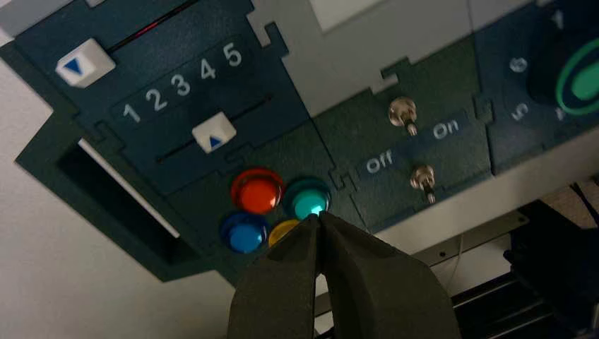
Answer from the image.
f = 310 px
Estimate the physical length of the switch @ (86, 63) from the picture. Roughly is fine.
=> 2 cm
